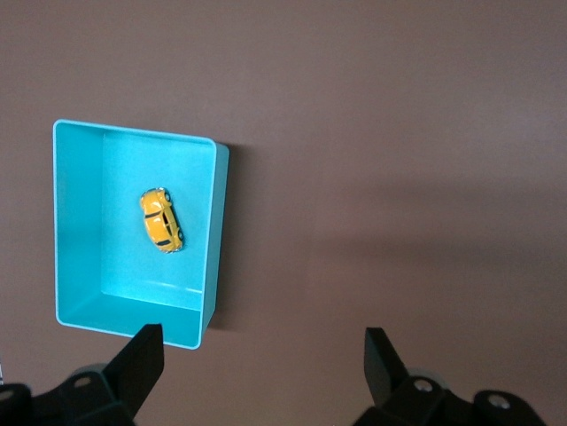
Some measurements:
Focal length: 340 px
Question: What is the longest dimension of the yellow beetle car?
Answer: About 11.2cm, I think.

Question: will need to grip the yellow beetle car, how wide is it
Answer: Approximately 4.9cm.

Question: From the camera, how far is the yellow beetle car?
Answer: Approximately 56.6cm.

